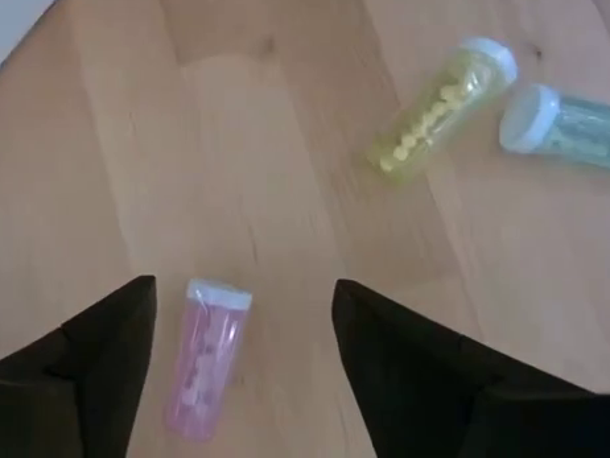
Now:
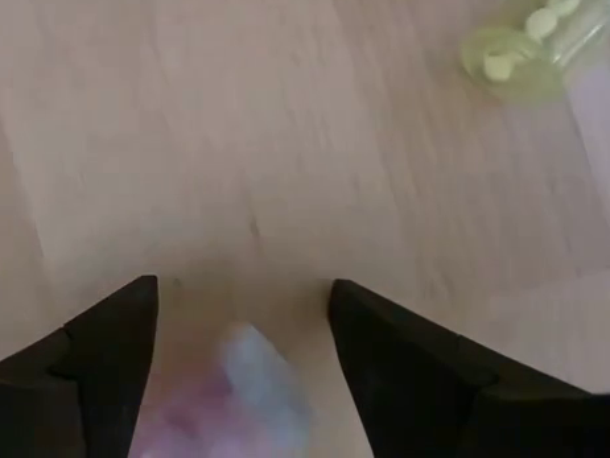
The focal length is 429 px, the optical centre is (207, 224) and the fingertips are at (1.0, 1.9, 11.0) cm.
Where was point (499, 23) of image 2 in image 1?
[386, 141]
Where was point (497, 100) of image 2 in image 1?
[390, 182]
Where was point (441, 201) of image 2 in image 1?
[360, 235]
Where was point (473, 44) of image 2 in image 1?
[372, 151]
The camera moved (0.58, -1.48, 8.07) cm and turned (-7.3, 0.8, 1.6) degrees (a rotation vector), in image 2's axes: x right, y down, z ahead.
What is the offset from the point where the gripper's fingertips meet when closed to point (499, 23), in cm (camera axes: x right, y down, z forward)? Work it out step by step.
Match in image 1: (386, 141)
Lens distortion: small
With the camera's turn undone = (386, 141) rotated by (7.3, -0.8, -1.6) degrees = (382, 78)
Parallax in x = 382 - 499 = -117 px
Pixels from centre = 382 - 207 = 175 px
Depth = (focal length × move right - pixels from centre × move ahead) / parallax = (429 × 0.58 - 175 × 8.07) / (-117) = (248.82 - 1412.25) / (-117) = -1163.43 / (-117) = 9.9 cm
Right of the camera ≈ 6.9 cm
Down from the camera ≈ -4.7 cm
From the fingertips = (right, down, depth) - fingertips = (6.9, -4.7, 9.9) - (1.0, 1.9, 11.0) = (5.9, -6.6, -1.1) cm
If I closed now, would that point be between the fingertips? no
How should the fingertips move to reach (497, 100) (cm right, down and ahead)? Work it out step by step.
Match in image 1: (390, 182)
Lens distortion: small
With the camera's turn undone = (390, 182) rotated by (7.3, -0.8, -1.6) degrees = (385, 121)
Parallax in x = 385 - 497 = -112 px
Pixels from centre = 385 - 207 = 178 px
Depth = (focal length × move right - pixels from centre × move ahead) / parallax = (429 × 0.58 - 178 × 8.07) / (-112) = (248.82 - 1436.46) / (-112) = -1187.64 / (-112) = 10.6 cm
Right of the camera = (x - centre x) × depth / focal length = (497 - 207) × 10.6 / 429 = 7.2 cm
Down from the camera = (y - centre y) × depth / focal length = (100 - 224) × 10.6 / 429 = -3.1 cm
From the fingertips = (right, down, depth) - fingertips = (7.2, -3.1, 10.6) - (1.0, 1.9, 11.0) = (6.2, -5.0, -0.4) cm
If I closed now, would that point be between the fingertips? no
